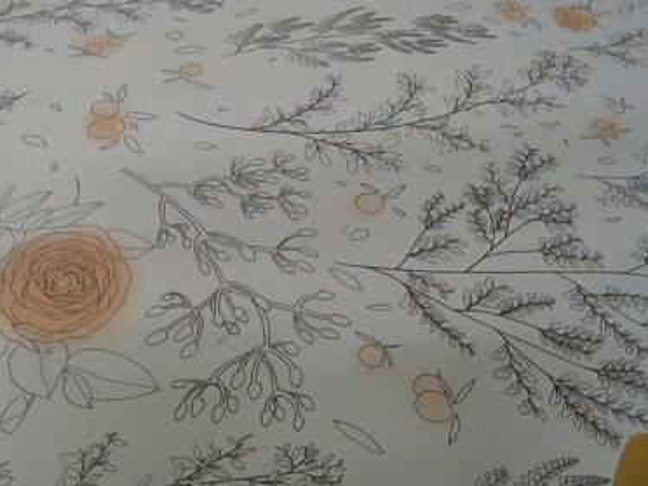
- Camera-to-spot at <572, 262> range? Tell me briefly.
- About 21.5 centimetres.
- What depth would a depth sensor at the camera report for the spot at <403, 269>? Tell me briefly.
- About 20.7 centimetres from the camera.
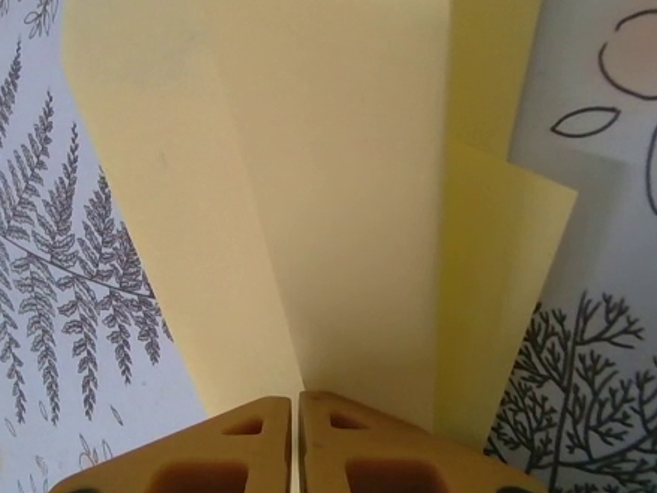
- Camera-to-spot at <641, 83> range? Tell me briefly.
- About 6.3 centimetres.
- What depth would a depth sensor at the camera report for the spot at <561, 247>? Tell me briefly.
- About 7.0 centimetres from the camera.
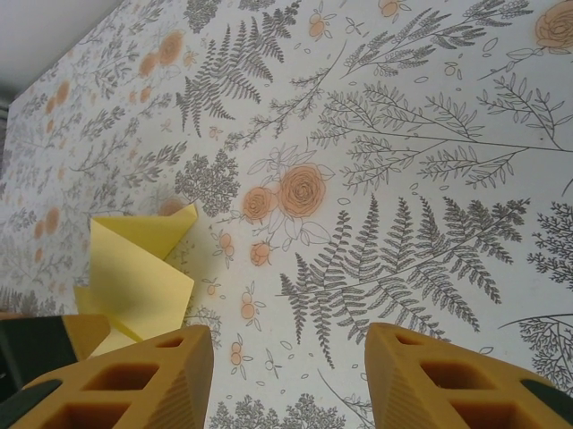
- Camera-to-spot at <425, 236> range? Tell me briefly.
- About 20.3 centimetres.
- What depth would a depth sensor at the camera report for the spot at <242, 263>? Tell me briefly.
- About 27.8 centimetres from the camera.
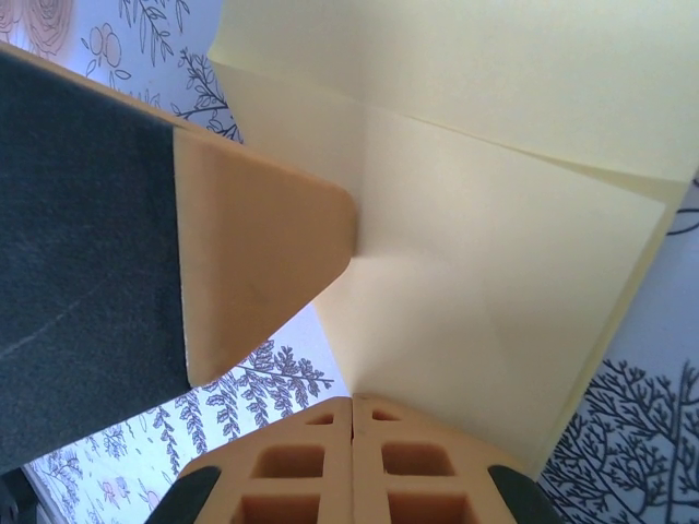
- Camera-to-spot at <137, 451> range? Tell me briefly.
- About 16.7 centimetres.
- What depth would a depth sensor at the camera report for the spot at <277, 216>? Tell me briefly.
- About 6.5 centimetres from the camera.
